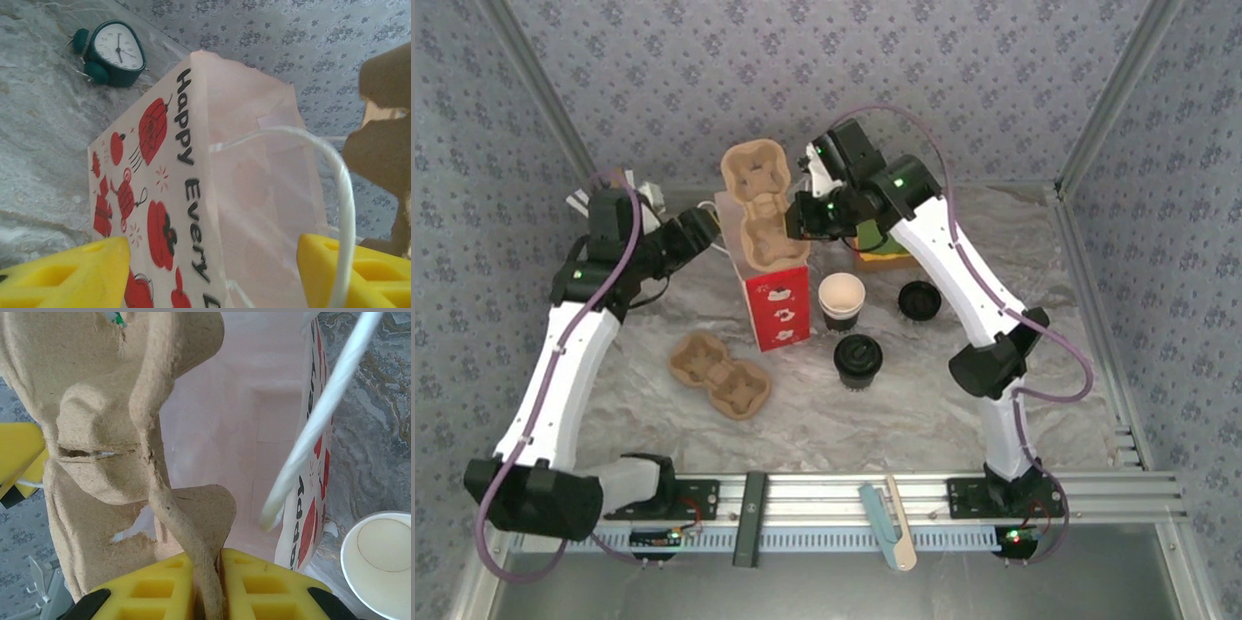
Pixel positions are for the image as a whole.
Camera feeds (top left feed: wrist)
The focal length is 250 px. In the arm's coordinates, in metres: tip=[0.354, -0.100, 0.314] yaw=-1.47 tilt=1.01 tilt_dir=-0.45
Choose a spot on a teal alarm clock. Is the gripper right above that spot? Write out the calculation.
Teal alarm clock: at (112, 53)
Where the gripper would land: (57, 248)
Error right in the picture ≈ 0.012 m
Error up in the picture ≈ 0.273 m
Picture right, in the arm's axes = (cos(yaw), sin(yaw)) = (cos(-1.47), sin(-1.47)) = (0.101, -0.995)
Picture up, in the arm's axes = (-sin(yaw), cos(yaw)) = (0.995, 0.101)
Move = error right × picture right + error up × picture up = 0.012 × (0.101, -0.995) + 0.273 × (0.995, 0.101) = (0.273, 0.016) m
New position = tip + move = (0.354, -0.100) + (0.273, 0.016) = (0.627, -0.084) m
Distance to move = √(0.273² + 0.016²) = 0.273 m
Lined up (within 0.02 m)? 0.273 ≥ 0.02, so no
